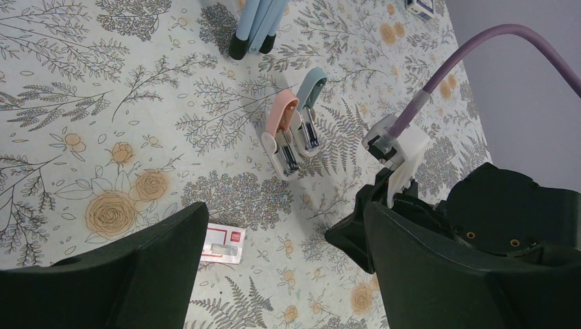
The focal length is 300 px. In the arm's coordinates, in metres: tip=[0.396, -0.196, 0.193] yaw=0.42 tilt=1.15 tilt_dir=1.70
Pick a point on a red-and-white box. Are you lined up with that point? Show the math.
Red-and-white box: at (225, 236)
Spot straight below the gripper: (192, 213)
Offset right in the image ≈ 0.030 m
Offset up in the image ≈ -0.022 m
Image right, in the arm's axes = (cos(yaw), sin(yaw)) = (cos(0.42), sin(0.42)) = (0.913, 0.408)
Image up, in the arm's axes = (-sin(yaw), cos(yaw)) = (-0.408, 0.913)
Move = offset right × image right + offset up × image up = 0.030 × (0.913, 0.408) + (-0.022) × (-0.408, 0.913) = (0.036, -0.008) m
Target = tip + move = (0.396, -0.196) + (0.036, -0.008) = (0.432, -0.204) m
Distance to move = √(0.036² + (-0.008)²) = 0.037 m
Lined up (within 0.02 m)? 0.037 ≥ 0.02, so no
